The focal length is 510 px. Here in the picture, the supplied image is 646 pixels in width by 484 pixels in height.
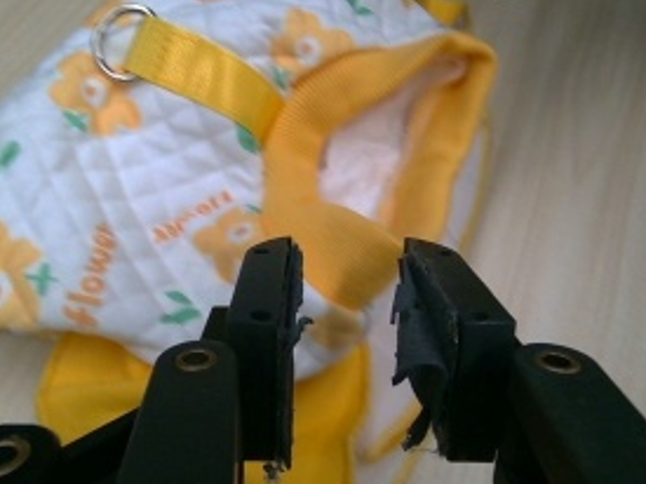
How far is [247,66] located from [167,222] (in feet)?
0.19

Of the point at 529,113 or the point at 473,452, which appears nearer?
the point at 473,452

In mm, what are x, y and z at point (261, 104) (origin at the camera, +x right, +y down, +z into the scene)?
(-20, -45, 168)

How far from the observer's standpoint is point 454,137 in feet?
0.56

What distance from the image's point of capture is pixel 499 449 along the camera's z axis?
7.8 centimetres

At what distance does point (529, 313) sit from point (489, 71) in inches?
3.34

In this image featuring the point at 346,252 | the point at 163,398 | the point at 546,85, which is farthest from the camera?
the point at 546,85

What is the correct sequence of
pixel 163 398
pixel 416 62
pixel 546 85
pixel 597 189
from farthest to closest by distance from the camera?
pixel 546 85 > pixel 597 189 > pixel 416 62 > pixel 163 398

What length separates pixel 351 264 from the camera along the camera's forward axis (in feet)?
0.40

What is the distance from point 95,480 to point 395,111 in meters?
0.15

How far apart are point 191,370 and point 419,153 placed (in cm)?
13.0

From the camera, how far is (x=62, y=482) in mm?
58

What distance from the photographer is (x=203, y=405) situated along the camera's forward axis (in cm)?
6.0

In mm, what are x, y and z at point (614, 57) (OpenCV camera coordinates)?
(143, -90, 256)

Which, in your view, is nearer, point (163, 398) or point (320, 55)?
point (163, 398)

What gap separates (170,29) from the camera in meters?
0.16

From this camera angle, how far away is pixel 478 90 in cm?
17.4

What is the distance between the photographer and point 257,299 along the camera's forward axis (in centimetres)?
8.2

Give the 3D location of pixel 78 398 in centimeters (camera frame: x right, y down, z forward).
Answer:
(-6.9, 4.4, 13.9)

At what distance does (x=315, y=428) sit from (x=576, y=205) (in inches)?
5.55

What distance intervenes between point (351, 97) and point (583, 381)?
0.13 meters

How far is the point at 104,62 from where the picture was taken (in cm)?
16.2

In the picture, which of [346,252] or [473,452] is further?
[346,252]
